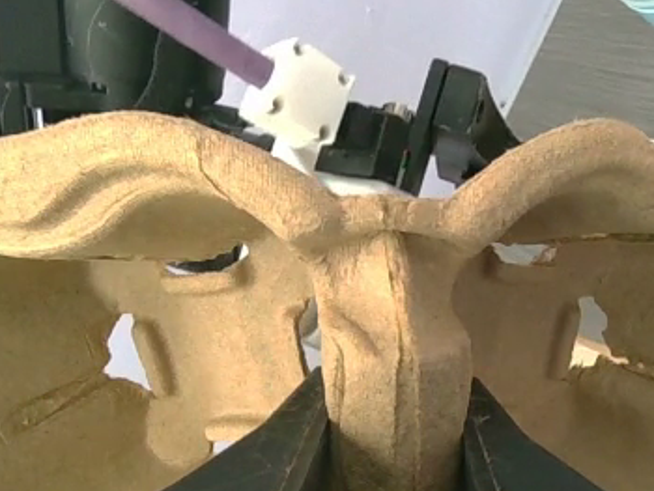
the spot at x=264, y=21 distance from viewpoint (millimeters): 705
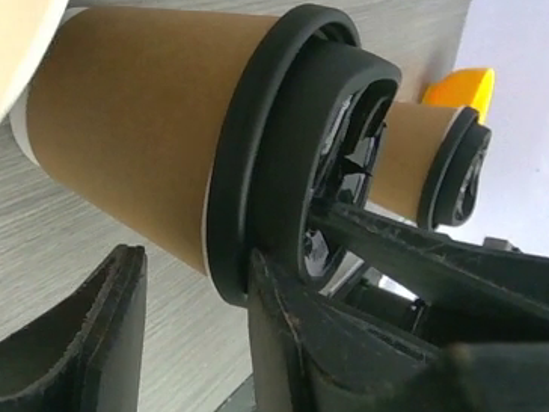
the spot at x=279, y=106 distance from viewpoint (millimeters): 141
